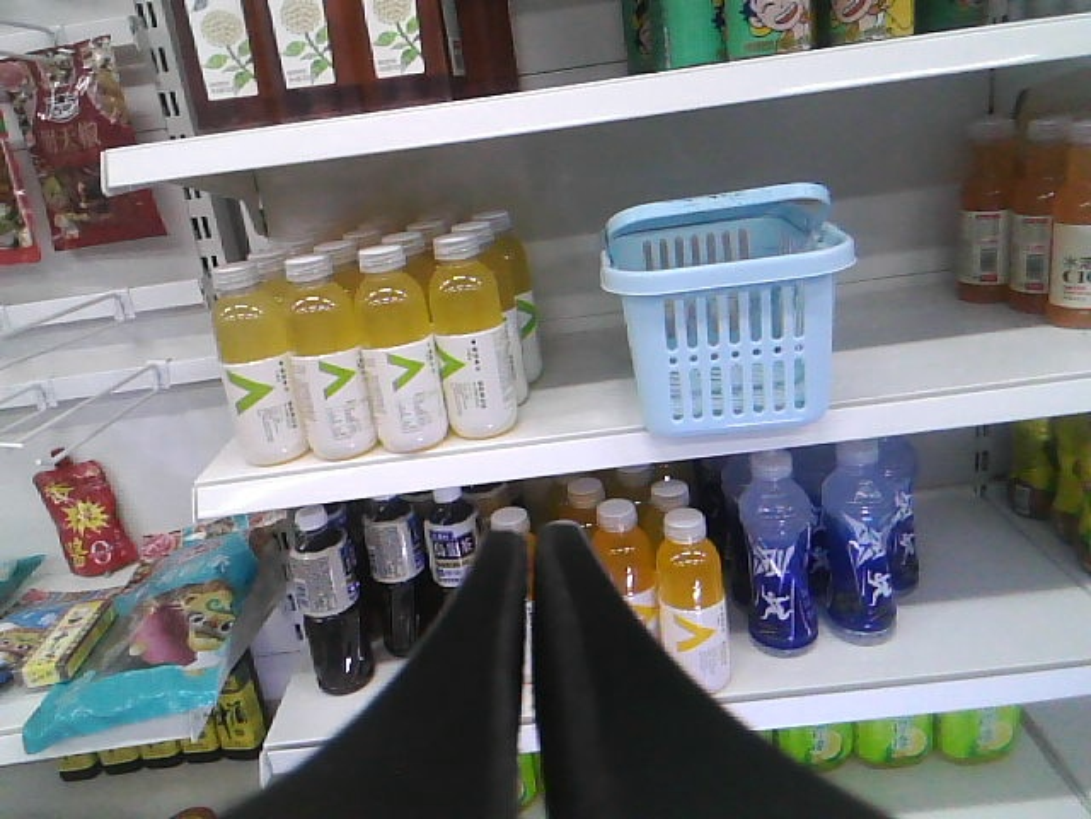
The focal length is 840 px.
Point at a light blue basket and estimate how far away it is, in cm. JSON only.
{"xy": [721, 277], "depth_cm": 63.7}
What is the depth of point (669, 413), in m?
0.702
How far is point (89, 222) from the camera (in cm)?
98.0
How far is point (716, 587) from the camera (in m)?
0.813
